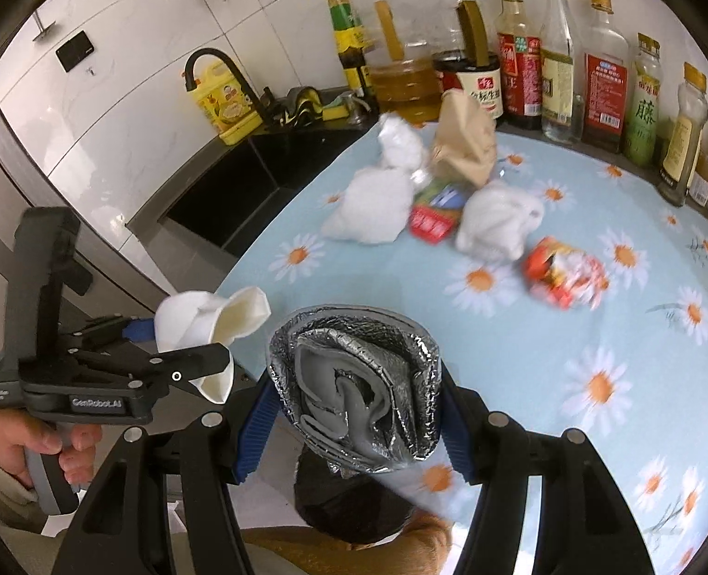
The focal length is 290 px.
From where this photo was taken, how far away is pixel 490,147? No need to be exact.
21 centimeters
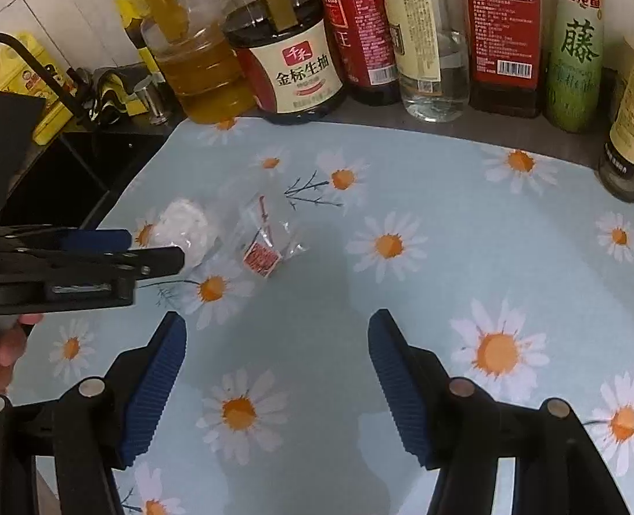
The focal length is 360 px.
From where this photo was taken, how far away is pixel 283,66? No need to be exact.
28 centimeters
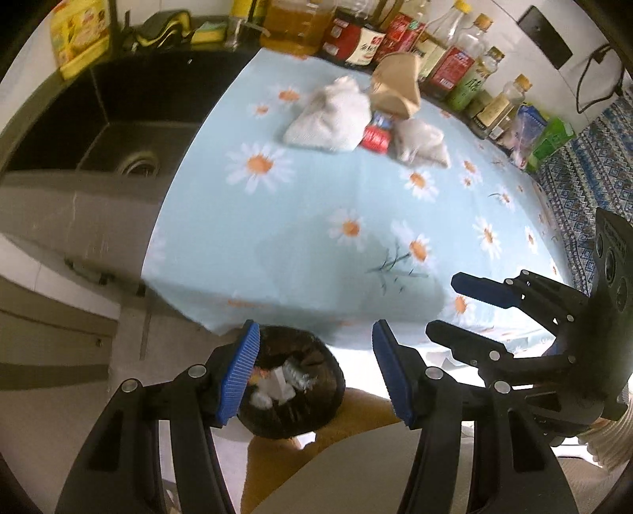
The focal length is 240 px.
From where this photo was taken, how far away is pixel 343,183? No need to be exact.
23 centimeters
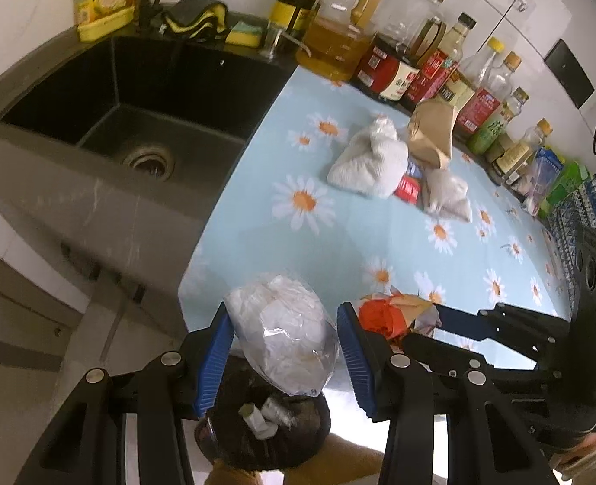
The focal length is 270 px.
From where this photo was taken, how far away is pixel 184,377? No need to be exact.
7 centimeters
